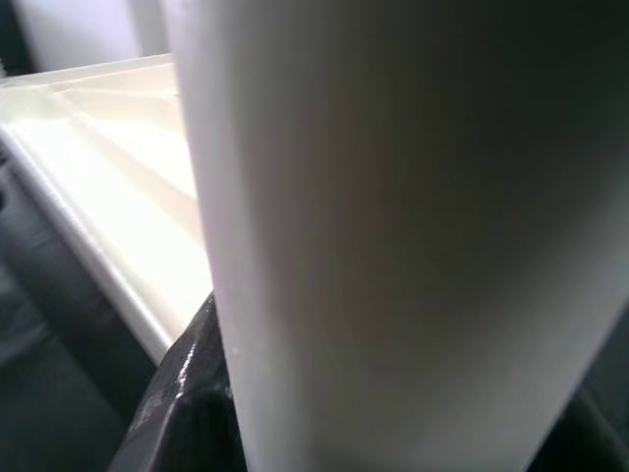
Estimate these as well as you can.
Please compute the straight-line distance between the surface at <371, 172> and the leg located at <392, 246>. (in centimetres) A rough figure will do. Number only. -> 1
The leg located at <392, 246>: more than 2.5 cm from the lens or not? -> Yep
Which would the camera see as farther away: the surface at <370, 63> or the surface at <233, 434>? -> surface at <233, 434>
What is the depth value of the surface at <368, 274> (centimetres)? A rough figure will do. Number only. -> 5
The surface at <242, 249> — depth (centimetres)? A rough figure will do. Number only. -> 6
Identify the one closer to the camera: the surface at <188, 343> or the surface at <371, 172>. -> surface at <371, 172>
